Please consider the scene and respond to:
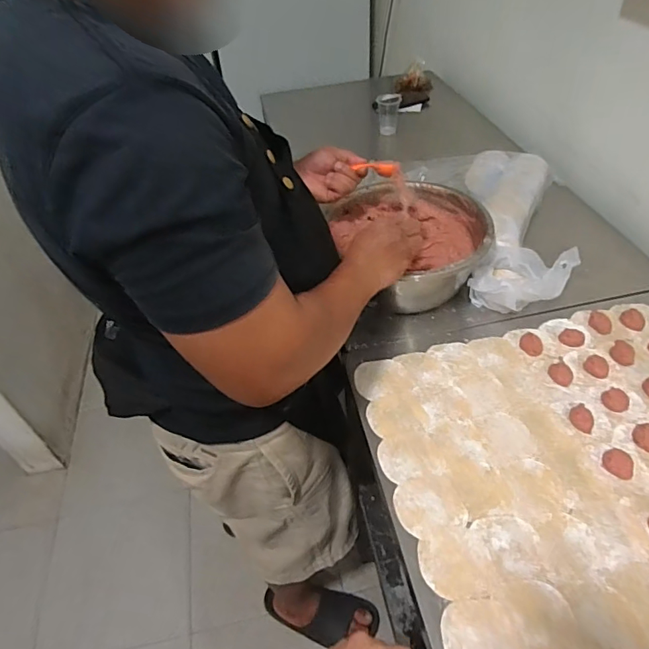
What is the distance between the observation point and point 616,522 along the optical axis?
0.571 metres

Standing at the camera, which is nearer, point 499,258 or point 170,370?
point 170,370

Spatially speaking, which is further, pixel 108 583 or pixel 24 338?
pixel 24 338

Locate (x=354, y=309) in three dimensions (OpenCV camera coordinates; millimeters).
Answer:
(36, -18, 581)

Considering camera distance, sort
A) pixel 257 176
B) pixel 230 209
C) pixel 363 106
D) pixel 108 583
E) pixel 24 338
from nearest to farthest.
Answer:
pixel 230 209 < pixel 257 176 < pixel 108 583 < pixel 24 338 < pixel 363 106

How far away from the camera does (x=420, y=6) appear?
184.2 centimetres

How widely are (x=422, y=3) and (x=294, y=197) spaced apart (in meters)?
1.693

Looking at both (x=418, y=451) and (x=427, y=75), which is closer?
(x=418, y=451)

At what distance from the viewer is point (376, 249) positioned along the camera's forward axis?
65.7 centimetres

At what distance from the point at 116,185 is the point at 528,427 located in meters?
0.590

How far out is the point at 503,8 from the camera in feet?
3.892

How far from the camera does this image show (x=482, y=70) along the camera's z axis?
4.355ft

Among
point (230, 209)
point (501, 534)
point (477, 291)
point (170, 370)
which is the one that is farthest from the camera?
point (477, 291)

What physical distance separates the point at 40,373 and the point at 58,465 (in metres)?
0.291

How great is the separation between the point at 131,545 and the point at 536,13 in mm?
1667

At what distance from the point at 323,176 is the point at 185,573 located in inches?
42.31

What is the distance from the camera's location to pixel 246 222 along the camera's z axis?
41.8 centimetres

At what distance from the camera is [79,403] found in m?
1.665

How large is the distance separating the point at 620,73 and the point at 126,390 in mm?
1057

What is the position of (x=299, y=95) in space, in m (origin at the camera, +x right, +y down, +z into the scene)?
(-0.079, -0.726, 1.545)

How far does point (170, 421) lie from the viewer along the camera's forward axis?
0.692 meters

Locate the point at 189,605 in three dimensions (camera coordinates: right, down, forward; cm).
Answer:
(-34.2, 71.1, 123.0)

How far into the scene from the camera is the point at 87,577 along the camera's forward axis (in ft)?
4.246
